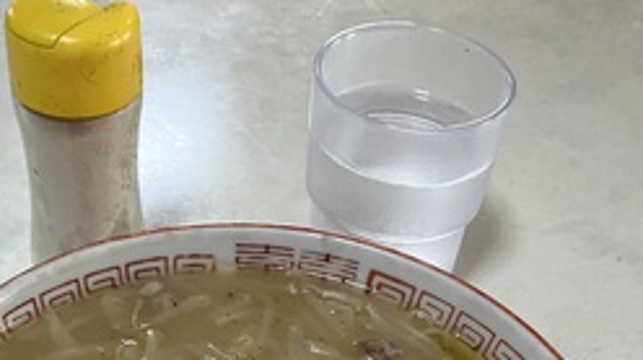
Question: Check whether the distance from the camera to the clear glass tumbler is below 1000 millimetres. (Y/N)
Answer: Y

Question: distance camera the pepper shaker
Measure in mm. Roughly is fine.
Answer: approximately 524 millimetres

Question: Find the depth of the yellow plastic cap. Measure in mm. Roughly is fine.
Answer: approximately 506 millimetres

Question: Please identify which of the spot at pixel [618, 273] and the spot at pixel [60, 325] is nearest the camera.
Answer: the spot at pixel [60, 325]

Question: How far off is the spot at pixel [597, 221] from whoever took this picture? Measure in mm. Roughly is fine.
Answer: approximately 644 millimetres

Question: the depth at the spot at pixel [221, 104]? Measure in mm. Roughly is fine.
Answer: approximately 692 millimetres

Question: How far do you reckon the yellow plastic cap at [73, 50] is from the pepper shaker at [76, 110]? Measure in mm. Roughly is fine.
Answer: approximately 23 millimetres

